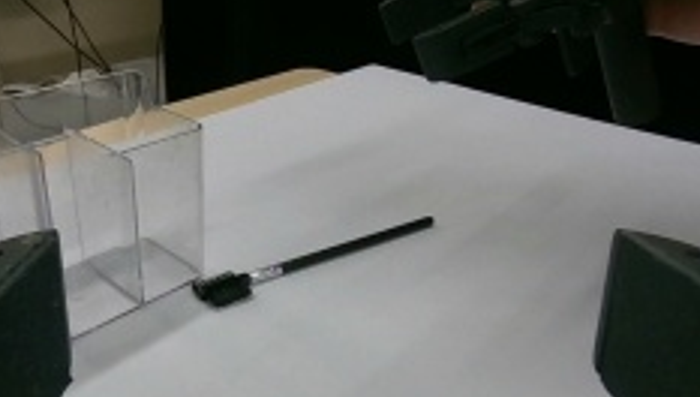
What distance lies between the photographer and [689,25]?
13.44 inches

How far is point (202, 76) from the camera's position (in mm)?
1608

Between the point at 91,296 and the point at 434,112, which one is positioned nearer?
the point at 91,296

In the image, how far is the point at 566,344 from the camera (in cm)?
32.9

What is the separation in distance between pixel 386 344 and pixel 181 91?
140.5 centimetres

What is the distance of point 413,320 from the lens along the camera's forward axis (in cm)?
33.4

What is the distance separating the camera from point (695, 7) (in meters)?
0.336

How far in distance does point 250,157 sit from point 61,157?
25.0 centimetres

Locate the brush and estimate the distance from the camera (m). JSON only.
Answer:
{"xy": [322, 260], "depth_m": 0.374}

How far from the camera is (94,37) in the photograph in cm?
179.1

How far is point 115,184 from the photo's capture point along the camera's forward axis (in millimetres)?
278

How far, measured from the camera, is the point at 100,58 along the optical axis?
182.4 cm

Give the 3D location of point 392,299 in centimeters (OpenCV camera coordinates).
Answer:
(2.1, 5.4, 34.9)

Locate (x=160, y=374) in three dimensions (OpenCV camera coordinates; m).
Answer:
(-0.084, 0.078, 0.278)

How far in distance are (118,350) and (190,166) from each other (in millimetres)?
92

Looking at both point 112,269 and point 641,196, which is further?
point 641,196

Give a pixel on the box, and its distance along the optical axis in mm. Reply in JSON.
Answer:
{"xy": [40, 209], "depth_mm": 253}

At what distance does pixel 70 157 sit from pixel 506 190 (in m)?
0.317

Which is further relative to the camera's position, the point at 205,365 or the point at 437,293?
the point at 437,293
